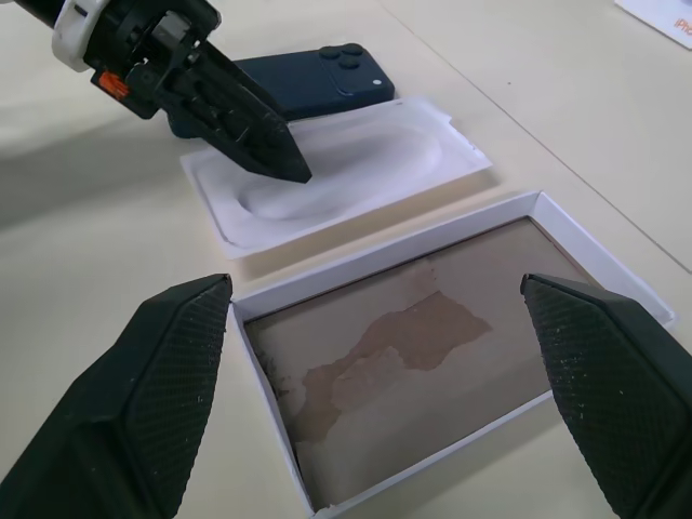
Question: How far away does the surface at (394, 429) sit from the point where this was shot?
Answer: about 172mm

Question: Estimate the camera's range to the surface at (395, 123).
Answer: about 303mm

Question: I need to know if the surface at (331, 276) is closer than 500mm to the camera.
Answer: yes

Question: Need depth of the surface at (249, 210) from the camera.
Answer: about 241mm

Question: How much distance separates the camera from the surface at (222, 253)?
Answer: about 224mm

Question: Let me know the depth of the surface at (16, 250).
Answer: about 225mm

